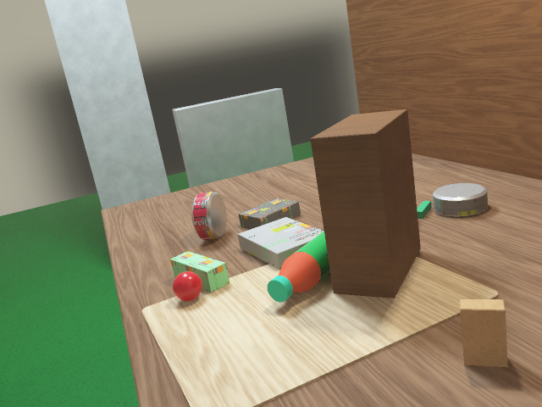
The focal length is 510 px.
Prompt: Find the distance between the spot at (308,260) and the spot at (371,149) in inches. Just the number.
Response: 6.7

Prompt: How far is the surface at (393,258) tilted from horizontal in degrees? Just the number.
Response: 89

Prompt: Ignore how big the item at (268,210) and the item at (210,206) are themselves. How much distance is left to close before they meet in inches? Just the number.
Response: 0.9

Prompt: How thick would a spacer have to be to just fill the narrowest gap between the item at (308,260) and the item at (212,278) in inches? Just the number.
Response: 3.6

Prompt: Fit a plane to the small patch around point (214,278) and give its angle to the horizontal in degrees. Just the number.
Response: 90

